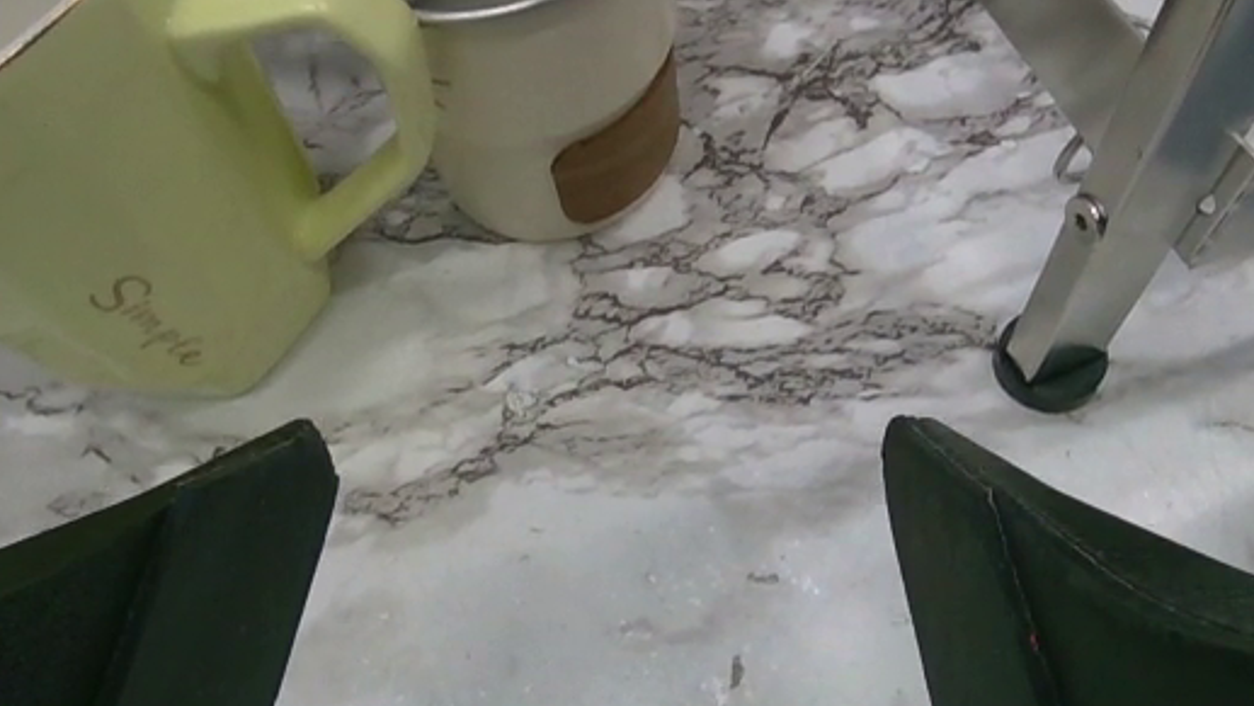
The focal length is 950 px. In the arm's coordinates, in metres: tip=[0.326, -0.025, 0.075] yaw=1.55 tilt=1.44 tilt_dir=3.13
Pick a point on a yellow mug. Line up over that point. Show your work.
Yellow mug: at (95, 190)
Spot straight below the gripper: (645, 567)
Offset right in the image ≈ -0.082 m
Offset up in the image ≈ 0.037 m
Image right, in the arm's axes = (cos(yaw), sin(yaw)) = (cos(1.55), sin(1.55)) = (0.021, 1.000)
Image up, in the arm's axes = (-sin(yaw), cos(yaw)) = (-1.000, 0.021)
Move = offset right × image right + offset up × image up = -0.082 × (0.021, 1.000) + 0.037 × (-1.000, 0.021) = (-0.039, -0.081) m
Target = tip + move = (0.326, -0.025) + (-0.039, -0.081) = (0.287, -0.106) m
Length of the move = √((-0.039)² + (-0.081)²) = 0.090 m
Lined up before the move (within 0.02 m)? 0.090 ≥ 0.02, so no
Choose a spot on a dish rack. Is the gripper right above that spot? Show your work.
Dish rack: at (1189, 163)
Spot straight below the gripper: (645, 567)
Offset right in the image ≈ 0.093 m
Offset up in the image ≈ 0.034 m
Image right, in the arm's axes = (cos(yaw), sin(yaw)) = (cos(1.55), sin(1.55)) = (0.021, 1.000)
Image up, in the arm's axes = (-sin(yaw), cos(yaw)) = (-1.000, 0.021)
Move = offset right × image right + offset up × image up = 0.093 × (0.021, 1.000) + 0.034 × (-1.000, 0.021) = (-0.032, 0.094) m
Target = tip + move = (0.326, -0.025) + (-0.032, 0.094) = (0.294, 0.069) m
Length of the move = √((-0.032)² + 0.094²) = 0.099 m
Lined up (within 0.02 m)? 0.099 ≥ 0.02, so no
